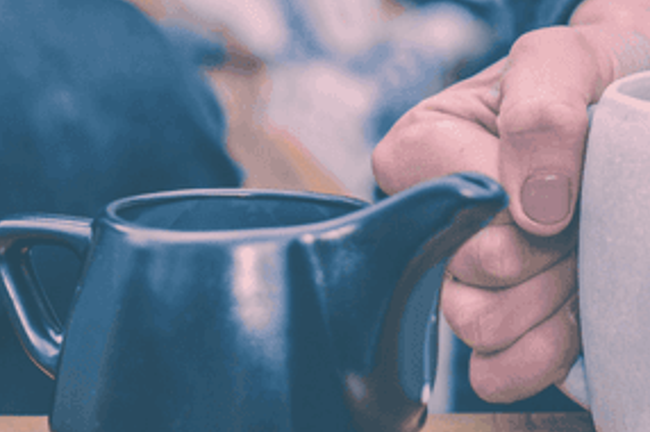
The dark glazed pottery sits 23 inches from the camera.
